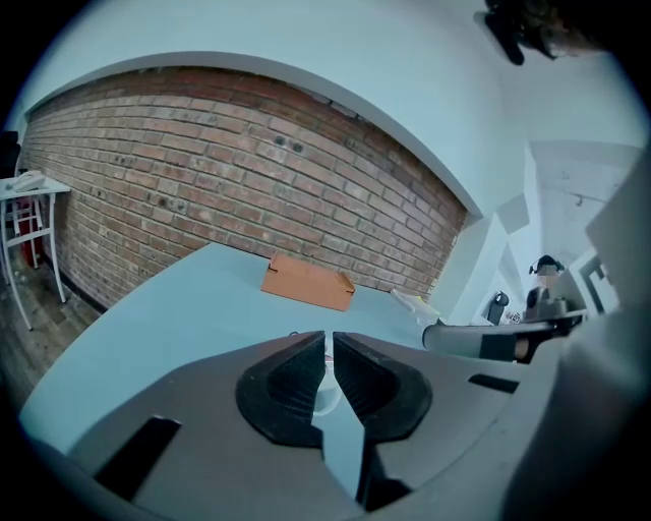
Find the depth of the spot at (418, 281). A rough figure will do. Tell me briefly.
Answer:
I'd say 83 cm.
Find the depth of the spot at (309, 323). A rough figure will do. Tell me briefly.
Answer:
I'd say 33 cm.
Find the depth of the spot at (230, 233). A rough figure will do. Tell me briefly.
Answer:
I'd say 52 cm.
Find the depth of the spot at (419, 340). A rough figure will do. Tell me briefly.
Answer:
I'd say 41 cm.
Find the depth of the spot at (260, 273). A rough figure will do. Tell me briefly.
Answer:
I'd say 45 cm.
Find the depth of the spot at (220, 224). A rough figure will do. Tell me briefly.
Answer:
I'd say 50 cm.
